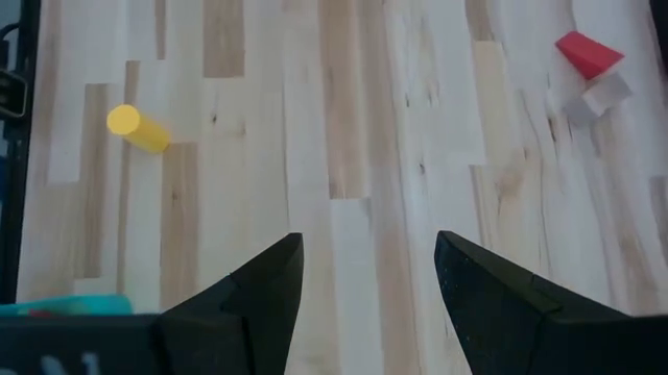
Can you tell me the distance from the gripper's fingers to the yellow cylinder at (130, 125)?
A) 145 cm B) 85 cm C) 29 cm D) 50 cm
C
